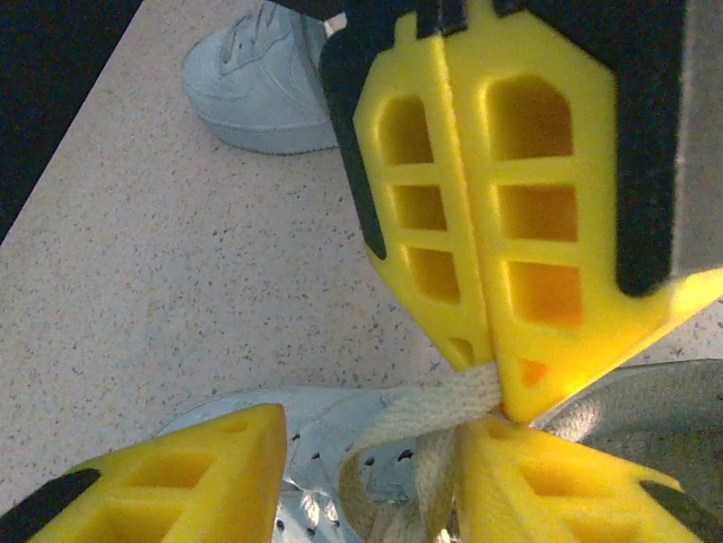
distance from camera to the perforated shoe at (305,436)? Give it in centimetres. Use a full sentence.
The camera is separated from the perforated shoe at (305,436) by 14.7 cm.

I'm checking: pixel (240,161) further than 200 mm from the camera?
yes

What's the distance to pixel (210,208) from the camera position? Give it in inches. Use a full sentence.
Seen from the camera, pixel (210,208) lies at a depth of 12.6 in.

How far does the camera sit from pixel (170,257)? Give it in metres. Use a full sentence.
Relative to the camera, pixel (170,257) sits at a depth of 0.316 m.

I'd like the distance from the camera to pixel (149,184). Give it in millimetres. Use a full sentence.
The range from the camera to pixel (149,184) is 358 mm.

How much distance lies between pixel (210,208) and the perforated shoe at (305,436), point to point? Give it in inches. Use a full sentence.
As the crow flies, pixel (210,208) to the perforated shoe at (305,436) is 8.6 in.

